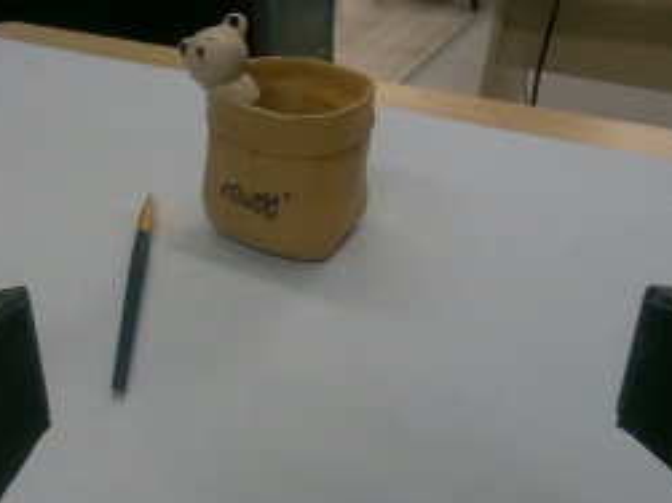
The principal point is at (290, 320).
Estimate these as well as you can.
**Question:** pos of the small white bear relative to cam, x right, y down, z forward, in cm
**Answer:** (-3.2, -11.4, 24.5)

